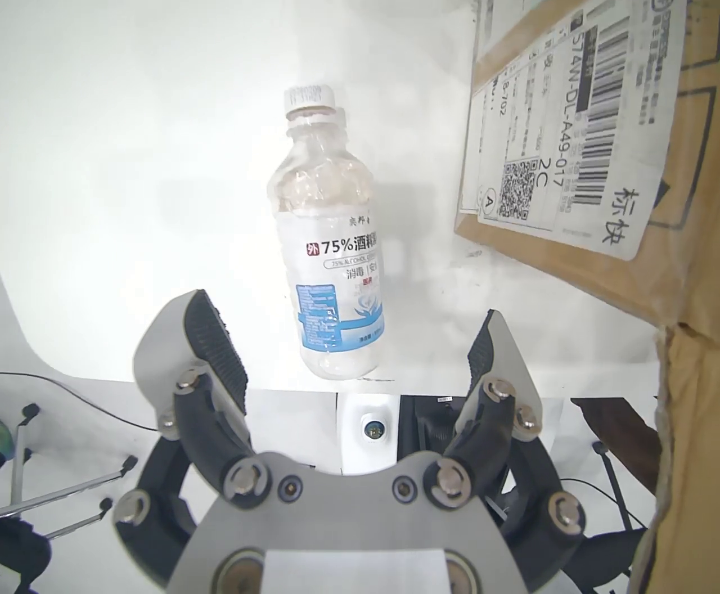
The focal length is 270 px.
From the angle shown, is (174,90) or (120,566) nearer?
(174,90)

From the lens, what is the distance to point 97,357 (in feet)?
0.836

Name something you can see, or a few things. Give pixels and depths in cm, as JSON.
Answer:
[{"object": "white shipping label", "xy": [568, 123], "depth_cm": 9.3}, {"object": "blue-and-white label", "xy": [331, 264], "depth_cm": 15.5}]

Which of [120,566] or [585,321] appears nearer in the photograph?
[585,321]

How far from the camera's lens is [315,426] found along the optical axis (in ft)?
3.443

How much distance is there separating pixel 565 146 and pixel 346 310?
0.126 metres

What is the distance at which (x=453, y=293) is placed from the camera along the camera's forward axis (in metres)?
0.232

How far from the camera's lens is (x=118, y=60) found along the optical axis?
0.530 ft

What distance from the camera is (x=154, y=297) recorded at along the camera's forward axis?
229mm

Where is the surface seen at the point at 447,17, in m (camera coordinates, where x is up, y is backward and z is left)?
(0.179, -0.157, -0.061)

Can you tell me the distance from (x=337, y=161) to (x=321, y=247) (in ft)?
0.160

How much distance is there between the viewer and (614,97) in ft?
0.241

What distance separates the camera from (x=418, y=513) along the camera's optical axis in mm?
55

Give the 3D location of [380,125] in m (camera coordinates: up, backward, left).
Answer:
(0.120, -0.182, -0.020)

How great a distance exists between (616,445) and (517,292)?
83.9cm

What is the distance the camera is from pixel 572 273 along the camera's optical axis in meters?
0.095

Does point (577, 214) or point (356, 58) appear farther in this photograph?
point (356, 58)

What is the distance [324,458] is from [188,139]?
1.211 m
